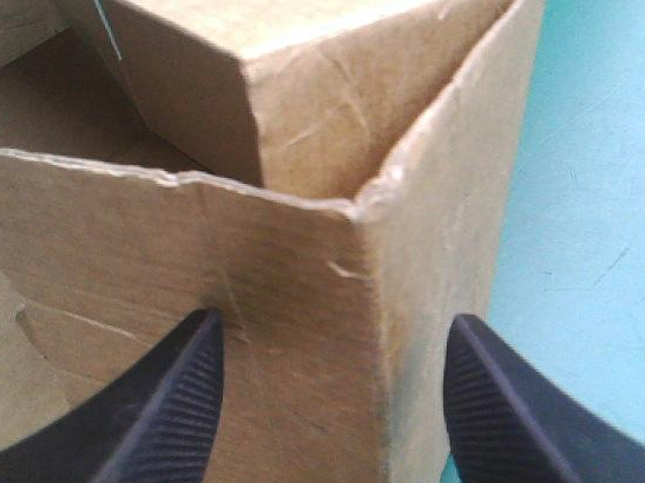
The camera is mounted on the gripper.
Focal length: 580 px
What distance is point (581, 66) from the camera at?
Answer:
The camera is 35.0 cm from point (581, 66).
Check which of point (551, 457) and point (165, 183) is farther from the camera.
Answer:
Point (165, 183) sits farther back.
What is the distance between point (581, 66) and point (234, 266), measured point to point?
Answer:
31.6 cm
